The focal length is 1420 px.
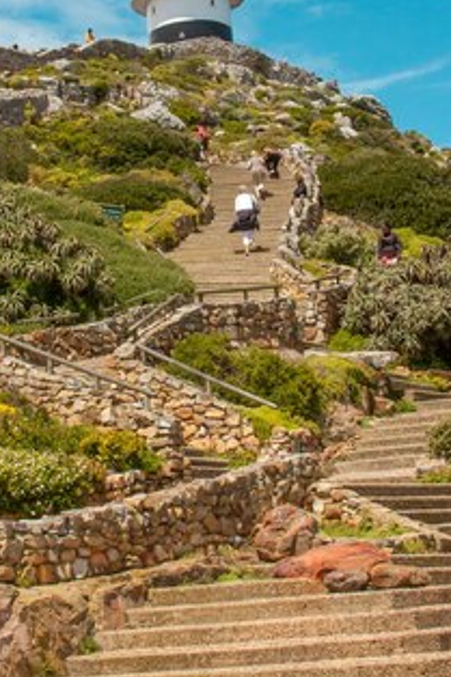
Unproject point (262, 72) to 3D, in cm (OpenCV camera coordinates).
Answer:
(195, -1410, 7447)

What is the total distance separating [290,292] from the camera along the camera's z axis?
28.1 meters

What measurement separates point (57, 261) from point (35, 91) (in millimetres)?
32771

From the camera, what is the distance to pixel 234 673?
470 inches

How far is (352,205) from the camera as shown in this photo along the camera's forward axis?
41026 mm

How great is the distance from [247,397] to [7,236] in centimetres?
679

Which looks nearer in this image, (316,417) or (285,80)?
(316,417)

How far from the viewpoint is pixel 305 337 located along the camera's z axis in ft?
89.2

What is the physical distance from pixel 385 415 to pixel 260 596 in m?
9.50

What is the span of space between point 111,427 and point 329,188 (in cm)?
2562

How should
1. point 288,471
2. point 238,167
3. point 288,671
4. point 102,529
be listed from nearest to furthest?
point 288,671 → point 102,529 → point 288,471 → point 238,167

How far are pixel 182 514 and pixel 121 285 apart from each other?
37.3 feet

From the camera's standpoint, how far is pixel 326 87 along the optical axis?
7444 centimetres

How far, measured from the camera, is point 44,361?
71.3 ft

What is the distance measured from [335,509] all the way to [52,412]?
5092 millimetres

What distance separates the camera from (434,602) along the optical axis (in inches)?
518

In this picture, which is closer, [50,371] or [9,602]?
[9,602]

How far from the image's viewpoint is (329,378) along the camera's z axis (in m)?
22.6

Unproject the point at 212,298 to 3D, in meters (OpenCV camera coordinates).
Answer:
(-0.25, -0.77, 27.45)

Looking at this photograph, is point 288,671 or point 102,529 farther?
point 102,529

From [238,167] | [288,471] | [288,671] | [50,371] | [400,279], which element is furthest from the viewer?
[238,167]

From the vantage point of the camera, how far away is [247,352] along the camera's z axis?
23605 millimetres

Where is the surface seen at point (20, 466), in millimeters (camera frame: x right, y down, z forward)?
(-2124, 1323, 14899)
